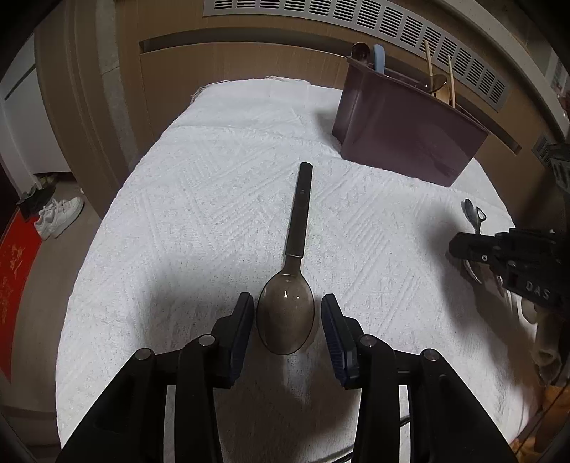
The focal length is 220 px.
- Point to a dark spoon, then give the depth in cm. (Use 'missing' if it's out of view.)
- <290, 281>, 12 cm
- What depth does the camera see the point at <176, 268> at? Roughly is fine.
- 12 cm
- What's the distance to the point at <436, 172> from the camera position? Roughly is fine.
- 21 cm
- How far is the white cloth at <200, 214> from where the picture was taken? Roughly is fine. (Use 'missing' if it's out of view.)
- 15 cm
